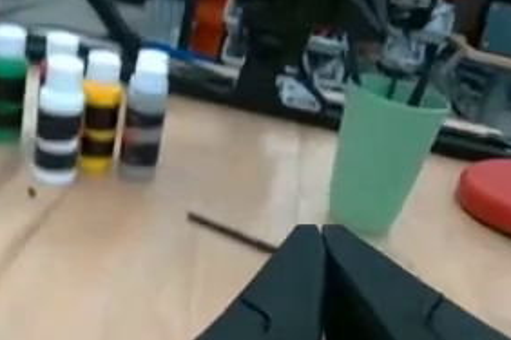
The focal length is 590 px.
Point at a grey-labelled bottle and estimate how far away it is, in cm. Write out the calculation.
Location: (145, 105)
Edges: (136, 177), (153, 52)
Span in pixels = sqrt((153 - 136)^2 + (177 - 52)^2) = 126 px
Physical span: about 10.9 cm
Distance = focal length * physical span / span in pixels = 590 * 10.9 / 126 = 51.0 cm
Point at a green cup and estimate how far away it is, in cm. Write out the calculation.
Location: (388, 132)
Edges: (339, 135), (417, 171)
Span in pixels = sqrt((417 - 339)^2 + (171 - 135)^2) = 86 px
Physical span: about 7.0 cm
Distance = focal length * physical span / span in pixels = 590 * 7.0 / 86 = 48.0 cm
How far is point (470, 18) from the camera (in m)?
2.216
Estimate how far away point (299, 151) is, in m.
0.661
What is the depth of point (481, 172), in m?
0.632
